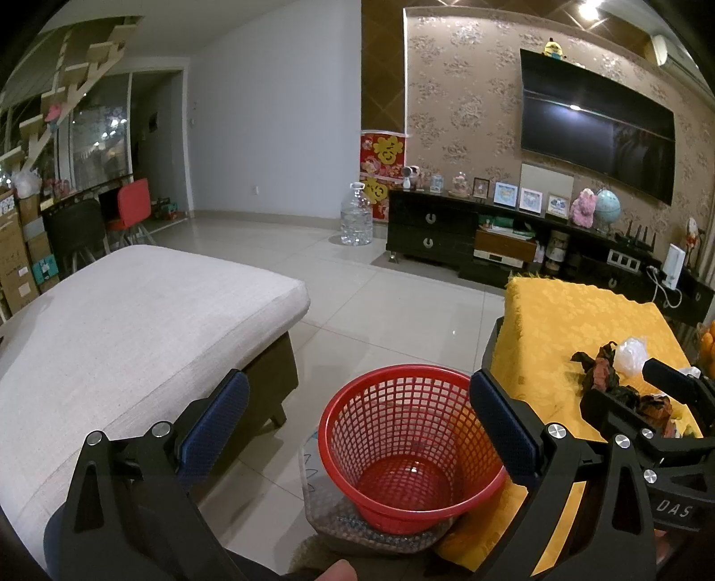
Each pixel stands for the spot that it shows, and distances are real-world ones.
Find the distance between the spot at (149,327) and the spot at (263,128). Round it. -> 238 centimeters
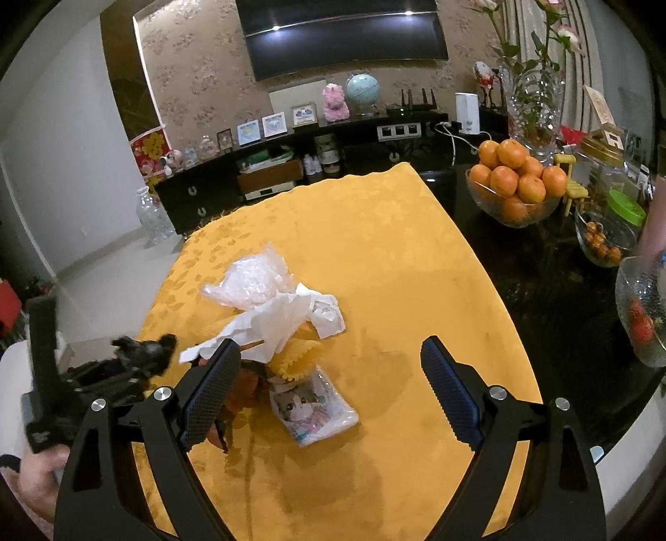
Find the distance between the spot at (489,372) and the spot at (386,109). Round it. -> 145 centimeters
